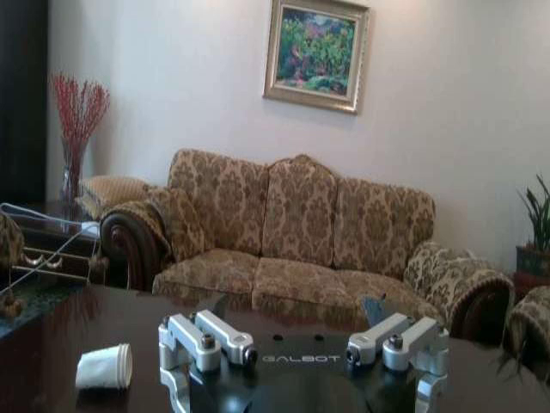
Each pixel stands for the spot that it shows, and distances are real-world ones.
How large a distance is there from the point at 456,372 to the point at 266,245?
137.7cm

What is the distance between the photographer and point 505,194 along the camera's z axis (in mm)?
2468

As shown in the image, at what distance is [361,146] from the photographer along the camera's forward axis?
2441 mm

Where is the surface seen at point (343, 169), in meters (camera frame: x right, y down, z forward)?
(0.568, -0.270, 2.453)

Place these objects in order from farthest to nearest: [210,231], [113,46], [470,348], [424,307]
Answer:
[113,46] → [210,231] → [424,307] → [470,348]

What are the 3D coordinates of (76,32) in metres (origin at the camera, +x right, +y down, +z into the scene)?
(-1.712, -1.131, 2.344)

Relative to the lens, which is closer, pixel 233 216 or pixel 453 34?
pixel 233 216

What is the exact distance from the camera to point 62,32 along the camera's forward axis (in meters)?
2.343

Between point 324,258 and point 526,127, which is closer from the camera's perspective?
point 324,258

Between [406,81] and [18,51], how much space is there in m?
3.056

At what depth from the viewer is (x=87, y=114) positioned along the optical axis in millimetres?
2266

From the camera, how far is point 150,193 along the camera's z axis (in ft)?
5.554

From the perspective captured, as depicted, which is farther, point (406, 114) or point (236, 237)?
point (406, 114)

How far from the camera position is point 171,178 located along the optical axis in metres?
2.114

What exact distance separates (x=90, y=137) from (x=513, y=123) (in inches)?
144.88

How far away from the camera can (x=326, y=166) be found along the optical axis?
8.020ft

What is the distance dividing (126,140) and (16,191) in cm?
83.3

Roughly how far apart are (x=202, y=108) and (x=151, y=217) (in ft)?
3.364

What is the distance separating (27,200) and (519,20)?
423.2 centimetres

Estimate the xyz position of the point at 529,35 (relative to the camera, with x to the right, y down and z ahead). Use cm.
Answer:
(213.6, -111.5, 237.8)

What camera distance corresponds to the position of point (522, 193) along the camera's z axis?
2.468 meters

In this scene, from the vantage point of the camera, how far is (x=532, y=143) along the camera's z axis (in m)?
2.438

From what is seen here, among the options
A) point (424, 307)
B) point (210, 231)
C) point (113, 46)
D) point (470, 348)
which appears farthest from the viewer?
point (113, 46)
